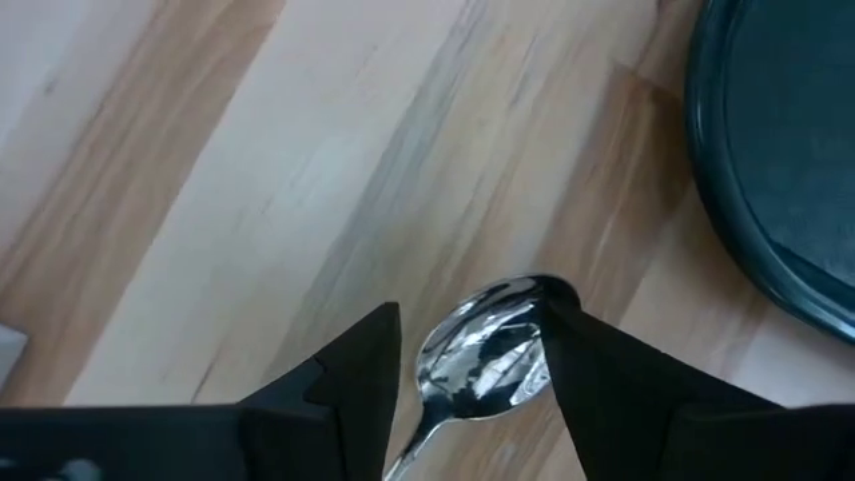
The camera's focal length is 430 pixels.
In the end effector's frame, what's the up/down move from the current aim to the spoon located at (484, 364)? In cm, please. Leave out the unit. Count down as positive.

2

